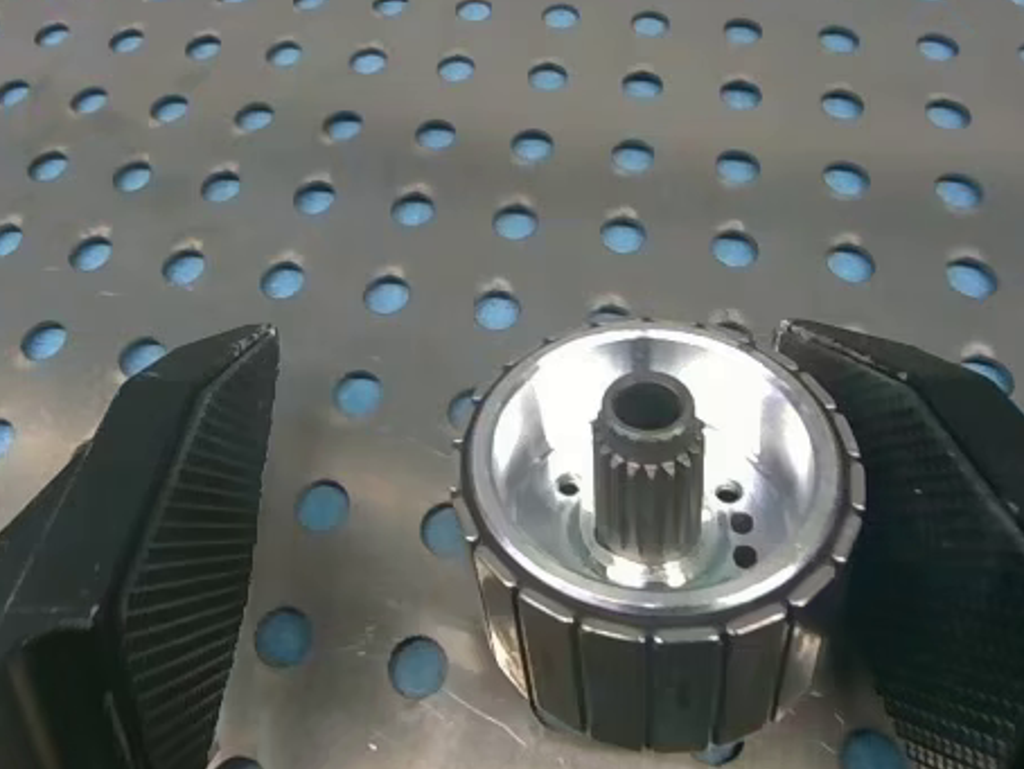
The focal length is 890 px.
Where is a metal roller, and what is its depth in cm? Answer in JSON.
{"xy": [659, 501], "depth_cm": 8.0}
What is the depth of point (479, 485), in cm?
8.8
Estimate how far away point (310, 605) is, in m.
0.104
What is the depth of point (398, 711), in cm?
9.7
